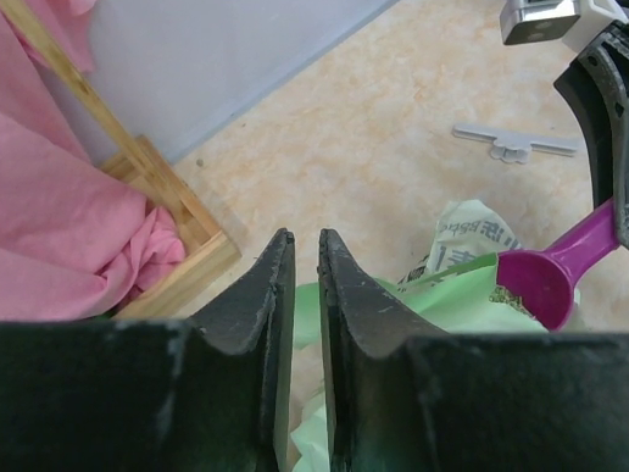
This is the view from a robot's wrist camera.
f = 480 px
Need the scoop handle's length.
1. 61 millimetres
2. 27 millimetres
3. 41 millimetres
3
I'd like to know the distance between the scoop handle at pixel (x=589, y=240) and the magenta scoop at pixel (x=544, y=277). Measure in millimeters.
34 millimetres
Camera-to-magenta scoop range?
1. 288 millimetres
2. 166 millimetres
1
